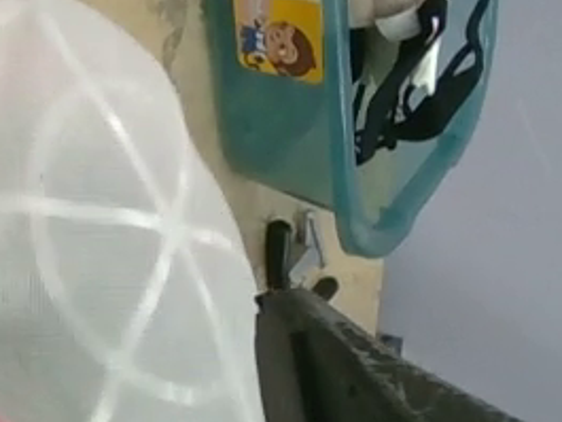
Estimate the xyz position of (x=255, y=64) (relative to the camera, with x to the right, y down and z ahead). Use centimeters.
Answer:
(-1.3, -7.1, 44.5)

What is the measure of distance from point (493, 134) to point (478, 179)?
0.038 m

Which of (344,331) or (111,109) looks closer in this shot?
(344,331)

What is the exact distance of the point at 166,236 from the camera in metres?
0.237

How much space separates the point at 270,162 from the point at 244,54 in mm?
65

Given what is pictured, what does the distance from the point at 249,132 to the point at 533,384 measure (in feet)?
1.358

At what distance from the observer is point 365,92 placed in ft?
1.557

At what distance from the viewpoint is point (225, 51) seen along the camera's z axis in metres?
0.456

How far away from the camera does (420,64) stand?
1.533 ft

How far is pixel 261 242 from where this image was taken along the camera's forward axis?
56.2cm

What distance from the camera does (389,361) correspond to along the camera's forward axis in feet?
0.385

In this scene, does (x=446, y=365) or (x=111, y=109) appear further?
(x=446, y=365)

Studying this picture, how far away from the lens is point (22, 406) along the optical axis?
0.641 ft

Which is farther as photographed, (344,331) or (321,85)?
(321,85)

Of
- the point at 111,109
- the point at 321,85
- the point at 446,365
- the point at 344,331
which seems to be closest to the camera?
the point at 344,331

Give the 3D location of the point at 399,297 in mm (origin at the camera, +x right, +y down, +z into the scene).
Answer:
(98, 74, 821)

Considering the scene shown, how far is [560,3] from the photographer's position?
0.723 m

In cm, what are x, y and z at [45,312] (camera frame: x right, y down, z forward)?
(-5.4, 2.3, 20.5)

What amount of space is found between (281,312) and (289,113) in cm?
30.9

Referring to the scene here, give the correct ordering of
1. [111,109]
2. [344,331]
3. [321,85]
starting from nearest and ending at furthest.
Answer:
[344,331], [111,109], [321,85]

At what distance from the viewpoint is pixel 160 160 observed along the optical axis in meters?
0.243

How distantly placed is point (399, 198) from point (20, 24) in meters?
0.343

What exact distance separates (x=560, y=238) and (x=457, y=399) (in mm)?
677
